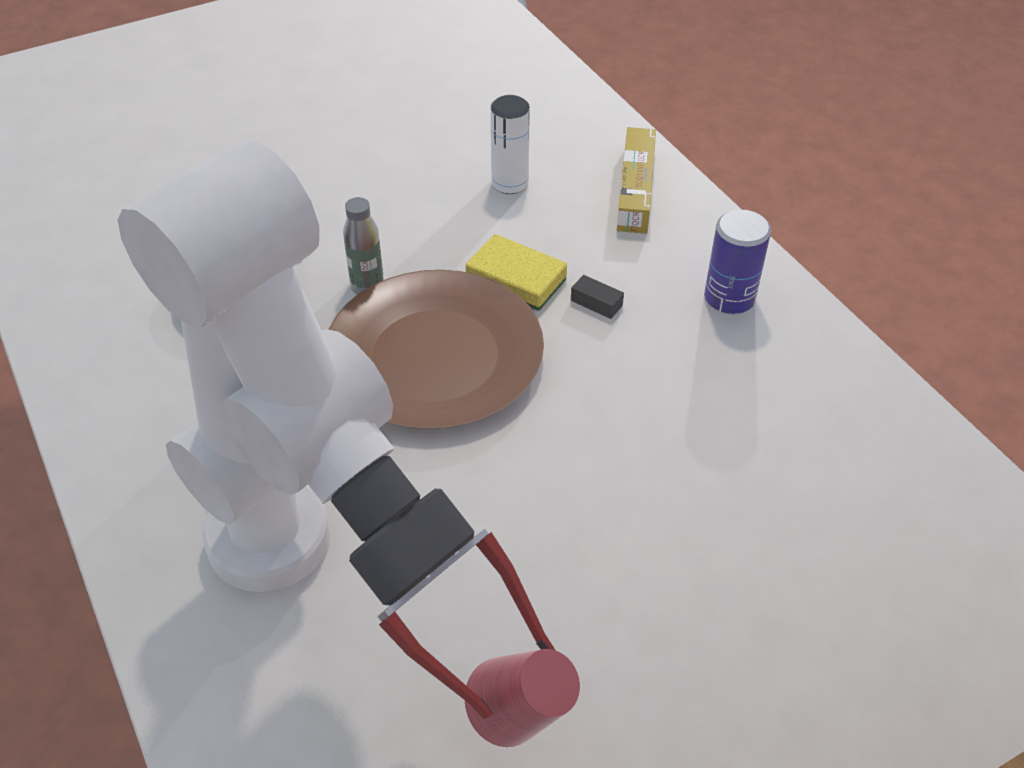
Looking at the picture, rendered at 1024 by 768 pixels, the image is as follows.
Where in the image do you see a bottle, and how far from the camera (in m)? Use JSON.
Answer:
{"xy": [362, 245], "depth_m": 1.378}

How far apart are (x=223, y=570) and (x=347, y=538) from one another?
133mm

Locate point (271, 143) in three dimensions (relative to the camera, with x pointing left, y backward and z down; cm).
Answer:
(35.7, -166.1, -35.7)

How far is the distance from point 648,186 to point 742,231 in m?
0.23

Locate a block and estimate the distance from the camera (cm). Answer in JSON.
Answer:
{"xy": [597, 296], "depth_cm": 140.9}

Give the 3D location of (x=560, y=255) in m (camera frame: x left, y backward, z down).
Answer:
(-0.065, -1.495, -0.172)

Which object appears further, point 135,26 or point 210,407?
point 135,26

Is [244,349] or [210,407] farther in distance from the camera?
[210,407]

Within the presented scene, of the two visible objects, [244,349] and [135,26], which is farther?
[135,26]

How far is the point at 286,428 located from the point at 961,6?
10.530 ft

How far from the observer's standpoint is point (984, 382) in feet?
7.84

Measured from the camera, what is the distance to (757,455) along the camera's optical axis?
4.162 feet

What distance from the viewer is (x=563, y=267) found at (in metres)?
1.44

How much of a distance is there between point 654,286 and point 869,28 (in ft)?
7.49

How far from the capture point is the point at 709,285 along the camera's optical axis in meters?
1.41

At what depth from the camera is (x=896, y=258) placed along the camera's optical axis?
2.65m

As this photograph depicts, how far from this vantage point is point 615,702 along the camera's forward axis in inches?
42.04

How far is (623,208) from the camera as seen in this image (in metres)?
1.50

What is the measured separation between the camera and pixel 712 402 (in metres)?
1.32
